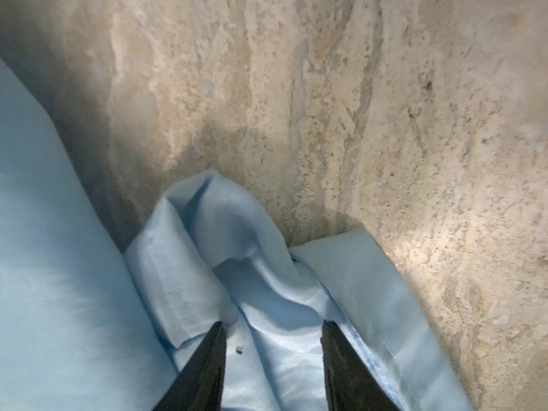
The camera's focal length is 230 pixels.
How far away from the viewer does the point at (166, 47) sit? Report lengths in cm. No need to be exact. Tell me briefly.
About 10 cm from the camera.

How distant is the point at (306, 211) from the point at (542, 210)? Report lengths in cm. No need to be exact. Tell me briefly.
Estimated: 10 cm.

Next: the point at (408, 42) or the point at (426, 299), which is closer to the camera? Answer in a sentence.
I'd say the point at (408, 42).

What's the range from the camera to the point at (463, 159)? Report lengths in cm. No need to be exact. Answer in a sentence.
I'd say 10 cm.

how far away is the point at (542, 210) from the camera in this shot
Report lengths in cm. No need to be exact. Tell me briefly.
About 10 cm.

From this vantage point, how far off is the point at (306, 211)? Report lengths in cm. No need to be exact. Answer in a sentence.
The point at (306, 211) sits about 12 cm away.

